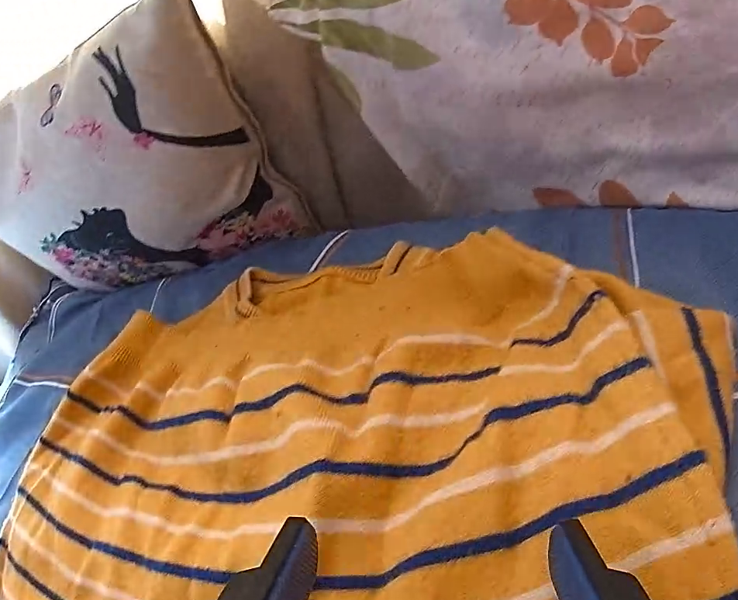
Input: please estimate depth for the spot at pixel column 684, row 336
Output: I'd say 15.6 cm.
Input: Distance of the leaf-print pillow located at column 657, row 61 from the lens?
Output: Estimated at 19.3 cm.
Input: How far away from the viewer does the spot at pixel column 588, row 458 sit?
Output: Close to 13.2 cm.
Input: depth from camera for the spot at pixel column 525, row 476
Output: Estimated at 13.7 cm.
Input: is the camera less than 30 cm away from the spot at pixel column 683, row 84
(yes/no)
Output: yes
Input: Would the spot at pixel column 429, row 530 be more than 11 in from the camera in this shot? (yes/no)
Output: no
